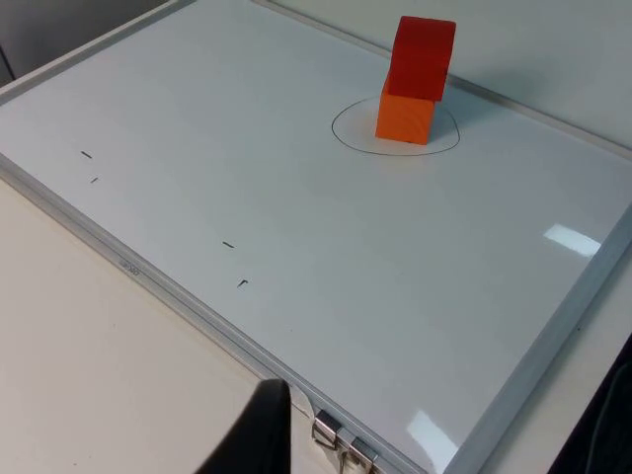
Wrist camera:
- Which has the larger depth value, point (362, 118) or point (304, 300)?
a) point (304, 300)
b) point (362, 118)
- b
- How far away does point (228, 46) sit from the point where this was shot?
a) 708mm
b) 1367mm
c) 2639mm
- a
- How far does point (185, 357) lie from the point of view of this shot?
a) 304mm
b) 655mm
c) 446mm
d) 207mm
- c
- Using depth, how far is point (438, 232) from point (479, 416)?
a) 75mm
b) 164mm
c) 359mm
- b
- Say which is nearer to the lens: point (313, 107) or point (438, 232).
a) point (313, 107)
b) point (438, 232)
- b
